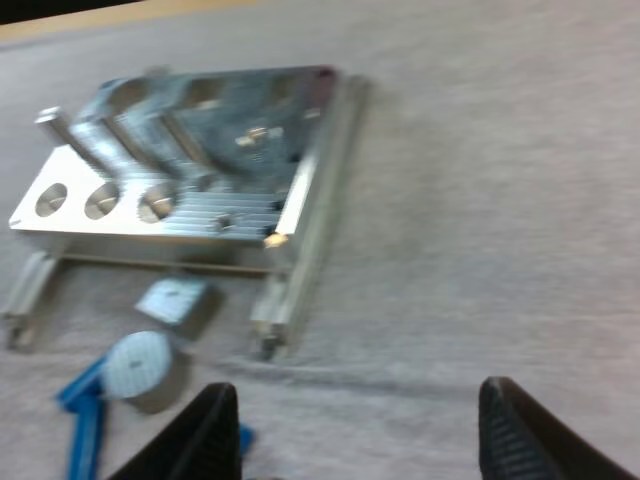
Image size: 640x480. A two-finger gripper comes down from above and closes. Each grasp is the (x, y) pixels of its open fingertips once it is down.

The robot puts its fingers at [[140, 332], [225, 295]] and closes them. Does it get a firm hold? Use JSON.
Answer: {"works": false, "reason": "blocked"}

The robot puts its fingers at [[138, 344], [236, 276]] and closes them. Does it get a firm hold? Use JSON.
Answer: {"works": false, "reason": "blocked"}

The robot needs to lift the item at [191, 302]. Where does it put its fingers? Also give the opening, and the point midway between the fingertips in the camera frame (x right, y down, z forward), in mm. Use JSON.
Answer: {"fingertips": [[136, 306], [227, 332]], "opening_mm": 87, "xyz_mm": [-110, 51, 453]}

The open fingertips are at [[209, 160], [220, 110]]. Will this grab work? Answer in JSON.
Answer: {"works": false, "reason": "misses"}

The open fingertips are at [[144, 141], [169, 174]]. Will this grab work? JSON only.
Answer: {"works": false, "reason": "slips"}

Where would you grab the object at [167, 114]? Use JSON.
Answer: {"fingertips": [[145, 141], [214, 142]]}

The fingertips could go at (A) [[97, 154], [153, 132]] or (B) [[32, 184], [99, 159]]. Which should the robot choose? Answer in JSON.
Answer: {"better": "A", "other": "misses"}

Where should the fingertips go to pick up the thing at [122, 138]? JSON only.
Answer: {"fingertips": [[91, 155], [159, 128]]}

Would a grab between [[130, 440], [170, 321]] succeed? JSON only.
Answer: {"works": false, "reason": "blocked"}

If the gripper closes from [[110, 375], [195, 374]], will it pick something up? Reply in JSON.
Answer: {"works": true}

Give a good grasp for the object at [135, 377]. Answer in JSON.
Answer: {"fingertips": [[99, 403], [202, 348]]}

